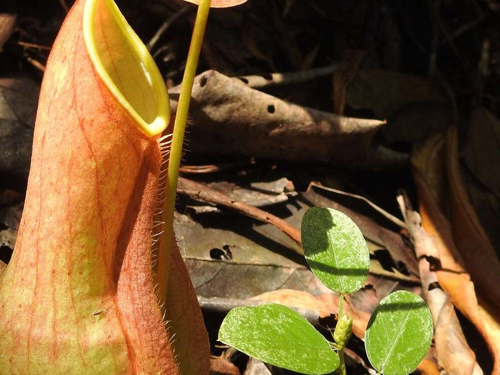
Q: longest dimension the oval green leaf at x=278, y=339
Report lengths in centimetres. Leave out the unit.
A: 2.5
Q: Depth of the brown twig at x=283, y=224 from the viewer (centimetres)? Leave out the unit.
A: 23.0
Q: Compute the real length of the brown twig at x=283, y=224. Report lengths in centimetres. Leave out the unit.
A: 7.7
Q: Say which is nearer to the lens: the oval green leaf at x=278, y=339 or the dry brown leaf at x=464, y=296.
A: oval green leaf
